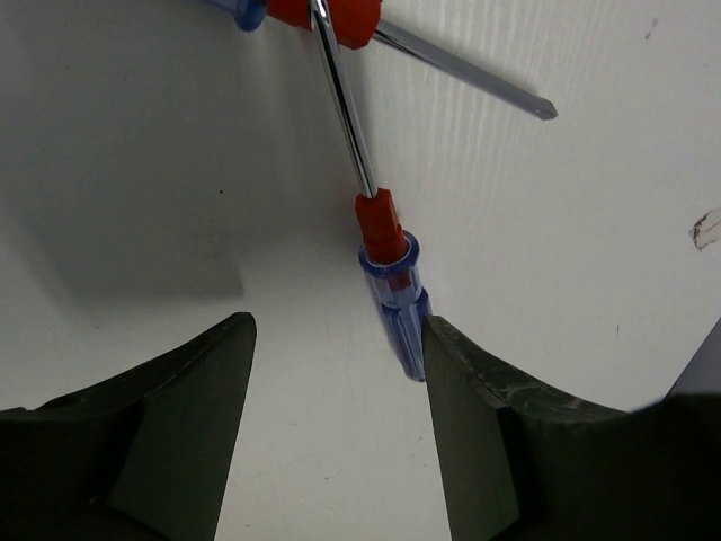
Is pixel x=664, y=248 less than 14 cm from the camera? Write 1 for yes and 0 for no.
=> 0
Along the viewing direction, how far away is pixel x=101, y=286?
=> ~14.3 cm
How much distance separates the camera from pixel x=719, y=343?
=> ~29.9 cm
